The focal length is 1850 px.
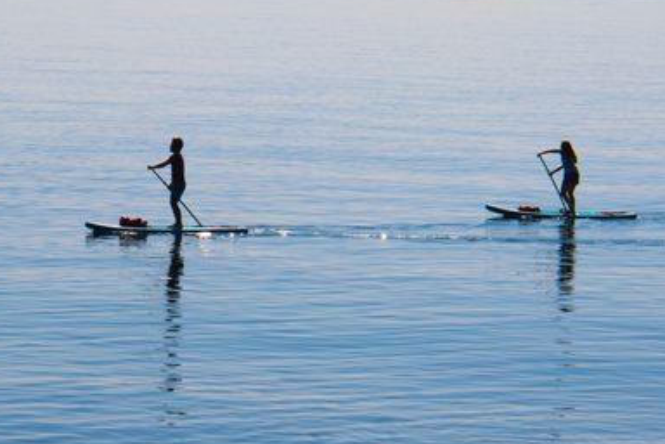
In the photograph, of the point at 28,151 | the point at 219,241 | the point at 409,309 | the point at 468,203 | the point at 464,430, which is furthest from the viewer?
the point at 28,151

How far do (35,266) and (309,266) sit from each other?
6.73 metres

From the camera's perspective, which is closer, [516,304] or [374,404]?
[374,404]

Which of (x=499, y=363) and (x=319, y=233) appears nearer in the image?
(x=499, y=363)

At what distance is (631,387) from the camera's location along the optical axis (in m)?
33.4

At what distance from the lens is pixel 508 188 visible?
209 ft

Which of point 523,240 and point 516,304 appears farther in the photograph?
point 523,240

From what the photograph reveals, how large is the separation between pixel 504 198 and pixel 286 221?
9.75 metres

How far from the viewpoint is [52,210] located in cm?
5608

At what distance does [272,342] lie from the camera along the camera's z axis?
121ft

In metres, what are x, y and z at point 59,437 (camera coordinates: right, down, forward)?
(-4.31, 3.41, 29.35)

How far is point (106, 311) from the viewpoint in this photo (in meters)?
40.0

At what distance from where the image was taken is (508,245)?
1963 inches

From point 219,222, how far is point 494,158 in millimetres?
20448

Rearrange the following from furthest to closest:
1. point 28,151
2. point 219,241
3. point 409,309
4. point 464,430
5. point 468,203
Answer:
point 28,151 > point 468,203 > point 219,241 > point 409,309 > point 464,430

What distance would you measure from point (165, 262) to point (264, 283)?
3.92 meters

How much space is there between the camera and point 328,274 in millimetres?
44965

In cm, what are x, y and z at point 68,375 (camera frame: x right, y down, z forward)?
(-478, 278, 3364)

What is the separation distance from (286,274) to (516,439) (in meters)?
15.7

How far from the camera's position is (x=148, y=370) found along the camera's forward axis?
1351 inches

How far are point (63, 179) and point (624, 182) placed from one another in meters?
19.5

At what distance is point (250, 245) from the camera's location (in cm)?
4907

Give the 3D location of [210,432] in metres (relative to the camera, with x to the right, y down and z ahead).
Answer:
(-1.97, 3.39, 29.86)
